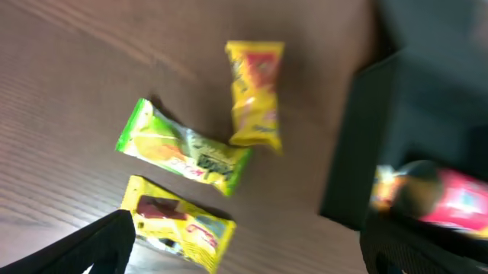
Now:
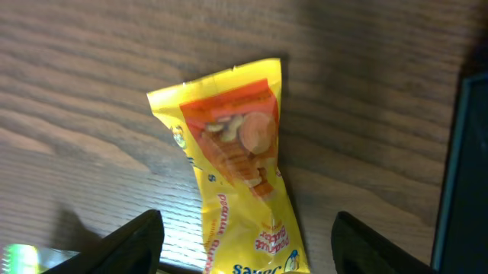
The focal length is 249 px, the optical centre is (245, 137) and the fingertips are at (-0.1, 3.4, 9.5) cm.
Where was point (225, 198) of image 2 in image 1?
[249, 97]
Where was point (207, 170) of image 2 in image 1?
[247, 81]
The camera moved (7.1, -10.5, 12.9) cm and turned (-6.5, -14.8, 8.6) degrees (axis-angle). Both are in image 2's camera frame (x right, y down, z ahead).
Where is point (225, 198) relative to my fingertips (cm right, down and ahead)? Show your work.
In image 1: (249, 97)
Lens distortion: small
Corrected for the turn = (249, 97) rotated by (6.5, 14.8, -8.6) degrees = (307, 60)
Parallax in y = 60 - 198 = -138 px
Pixels from centre = 60 - 137 = -77 px
Depth = (focal length * move down - pixels from centre * move ahead) / parallax = (249 * (-10.5) - (-77) * 12.9) / (-138) = (-2614.5 - (-993.3)) / (-138) = -1621.2 / (-138) = 11.7 cm
Right of the camera = (x - centre x) * depth / focal length = (225 - 245) * 11.7 / 249 = -0.9 cm
Down from the camera = (y - centre y) * depth / focal length = (198 - 137) * 11.7 / 249 = 2.9 cm
Offset = (right, down, depth) - fingertips = (-0.9, 2.9, 11.7) - (-0.1, 3.4, 9.5) = (-0.8, -0.5, 2.2) cm
Would the fingertips close on that exact spot? no
